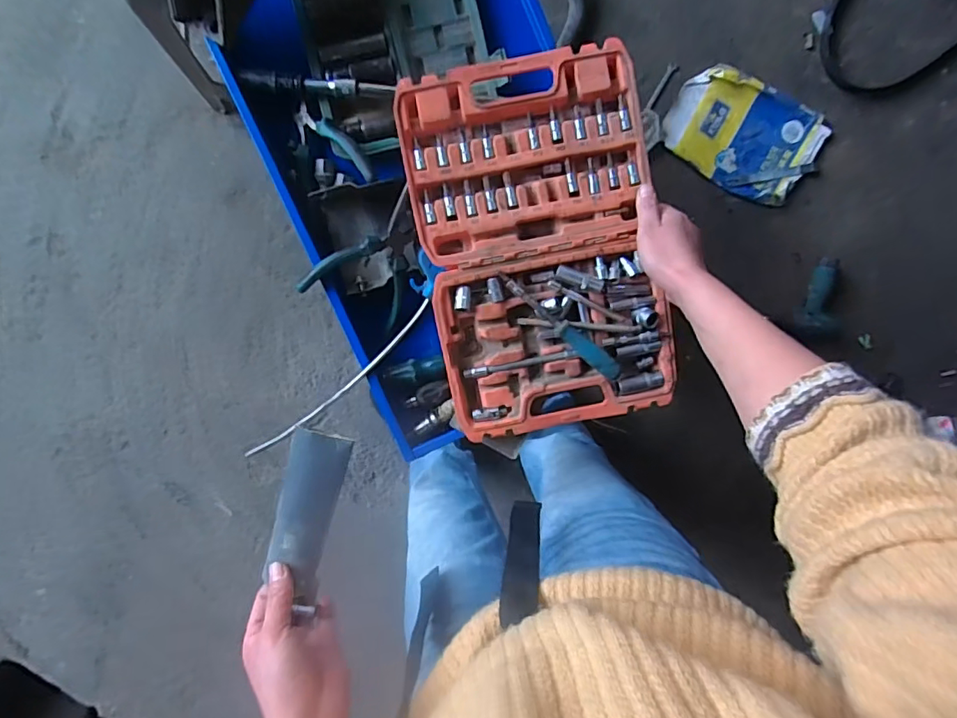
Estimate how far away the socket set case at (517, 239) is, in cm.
55.6
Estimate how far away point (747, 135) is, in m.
1.19
